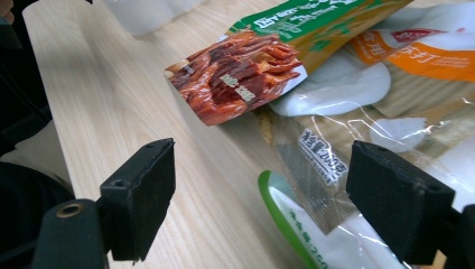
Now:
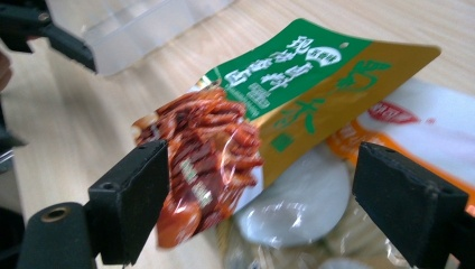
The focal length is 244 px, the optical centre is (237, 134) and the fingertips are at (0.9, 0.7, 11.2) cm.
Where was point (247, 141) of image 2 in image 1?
[284, 54]
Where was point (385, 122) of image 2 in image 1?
[414, 40]
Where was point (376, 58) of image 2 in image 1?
out of view
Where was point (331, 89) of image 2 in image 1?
[360, 11]
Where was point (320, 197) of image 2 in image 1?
[364, 80]
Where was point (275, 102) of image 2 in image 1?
[306, 29]
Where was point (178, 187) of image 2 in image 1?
[221, 92]
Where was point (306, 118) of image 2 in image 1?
[340, 30]
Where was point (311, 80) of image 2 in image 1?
[339, 12]
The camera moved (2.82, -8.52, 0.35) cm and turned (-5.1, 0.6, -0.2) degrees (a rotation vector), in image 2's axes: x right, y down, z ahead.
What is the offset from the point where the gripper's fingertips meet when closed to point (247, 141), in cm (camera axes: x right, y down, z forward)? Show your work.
In image 1: (284, 54)
Lens distortion: small
With the camera's turn undone = (284, 54) rotated by (5.1, -0.6, 0.2) degrees = (283, 30)
Disparity in y = 30 - 141 = -111 px
Pixels from centre = 30 - 134 = -104 px
Depth = (focal length * move down - pixels from centre * move ahead) / disparity = (244 * (-8.52) - (-104) * 0.35) / (-111) = (-2078.88 - (-36.4)) / (-111) = -2042.48 / (-111) = 18.4 cm
Right of the camera = (x - centre x) * depth / focal length = (247 - 237) * 18.4 / 244 = 0.8 cm
Down from the camera = (y - centre y) * depth / focal length = (141 - 134) * 18.4 / 244 = 0.5 cm
From the fingertips = (right, down, depth) - fingertips = (0.8, 0.5, 18.4) - (0.9, 0.7, 11.2) = (-0.1, -0.2, 7.2) cm
Would the fingertips close on that exact spot? no
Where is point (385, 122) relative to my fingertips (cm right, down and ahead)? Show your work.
In image 1: (414, 40)
Lens distortion: small
With the camera's turn undone = (414, 40) rotated by (5.1, -0.6, 0.2) degrees = (417, 16)
Disparity in y = 16 - 122 = -106 px
Pixels from centre = 16 - 134 = -118 px
Depth = (focal length * move down - pixels from centre * move ahead) / disparity = (244 * (-8.52) - (-118) * 0.35) / (-106) = (-2078.88 - (-41.3)) / (-106) = -2037.58 / (-106) = 19.2 cm
Right of the camera ~ 11.8 cm
Down from the camera ~ -0.9 cm
From the fingertips = (right, down, depth) - fingertips = (11.8, -0.9, 19.2) - (0.9, 0.7, 11.2) = (10.9, -1.6, 8.0) cm
Would the fingertips close on that exact spot? no
